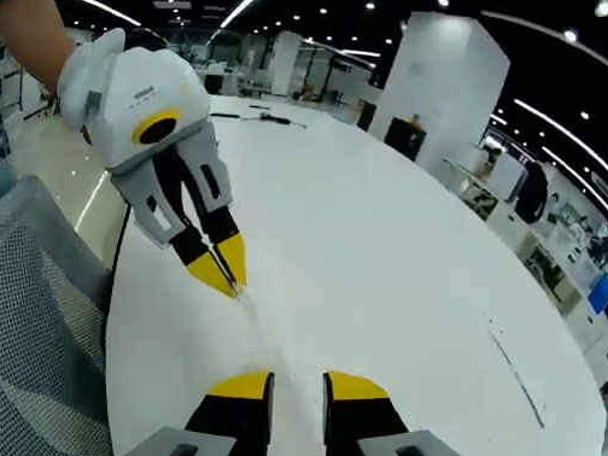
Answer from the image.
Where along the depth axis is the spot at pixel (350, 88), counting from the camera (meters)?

The z-distance from the camera to the spot at pixel (350, 88) is 5.040 m.

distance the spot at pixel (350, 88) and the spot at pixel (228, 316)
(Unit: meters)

In the real scene, the spot at pixel (350, 88) and the spot at pixel (228, 316) are separated by 5.894 m, point to point.

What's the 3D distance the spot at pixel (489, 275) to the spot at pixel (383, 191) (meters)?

The spot at pixel (489, 275) and the spot at pixel (383, 191) sit about 0.390 m from each other.

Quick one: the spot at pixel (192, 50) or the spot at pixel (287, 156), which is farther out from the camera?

Of the spot at pixel (287, 156) and the spot at pixel (192, 50), the one farther from the camera is the spot at pixel (192, 50).

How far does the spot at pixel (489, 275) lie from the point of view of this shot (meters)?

From the lens, the spot at pixel (489, 275) is about 0.533 m away.

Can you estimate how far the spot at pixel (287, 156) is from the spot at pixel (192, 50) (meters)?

Straight-line distance, the spot at pixel (192, 50) to the spot at pixel (287, 156): 5.762 m.

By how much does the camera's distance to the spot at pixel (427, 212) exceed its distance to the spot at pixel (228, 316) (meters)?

The distance from the camera to the spot at pixel (427, 212) minus the distance to the spot at pixel (228, 316) comes out to 0.449 m.

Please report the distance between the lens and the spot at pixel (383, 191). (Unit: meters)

Looking through the camera, the spot at pixel (383, 191) is about 0.715 m away.

